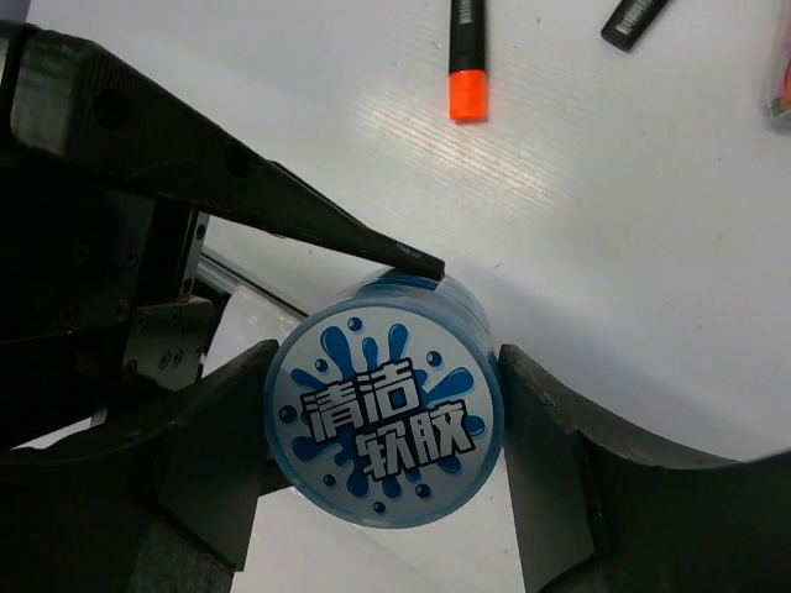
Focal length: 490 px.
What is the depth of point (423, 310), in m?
0.117
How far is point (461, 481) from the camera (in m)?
0.121
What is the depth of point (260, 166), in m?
0.121
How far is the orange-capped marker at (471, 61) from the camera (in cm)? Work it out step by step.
True span ≈ 2.7 cm
Endpoints: (449, 61), (486, 61)
Span in the image = 486 - 449 = 37 px
Distance = focal length × true span / span in the image = 490 × 2.7 / 37 = 35.8 cm
